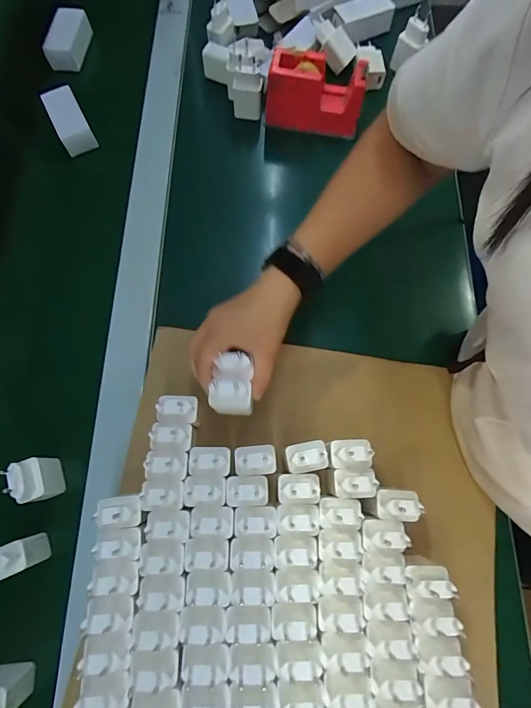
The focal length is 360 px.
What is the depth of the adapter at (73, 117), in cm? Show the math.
Endpoints: (52, 89), (84, 153)
True size ≈ 10.4 cm
Size in pixels = √((84 - 52)² + (153 - 89)²) = 72 px
Distance from the camera = focal length × true size / size in pixels = 360 × 10.4 / 72 = 52.0 cm
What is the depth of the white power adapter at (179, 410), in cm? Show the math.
Endpoints: (155, 408), (197, 410)
True size ≈ 4.2 cm
Size in pixels = √((197 - 155)² + (410 - 408)²) = 42 px
Distance from the camera = focal length × true size / size in pixels = 360 × 4.2 / 42 = 36.0 cm
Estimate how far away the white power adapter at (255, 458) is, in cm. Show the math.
Endpoints: (234, 460), (276, 460)
True size ≈ 3.9 cm
Size in pixels = 276 - 234 = 42 px
Distance from the camera = focal length × true size / size in pixels = 360 × 3.9 / 42 = 33.4 cm
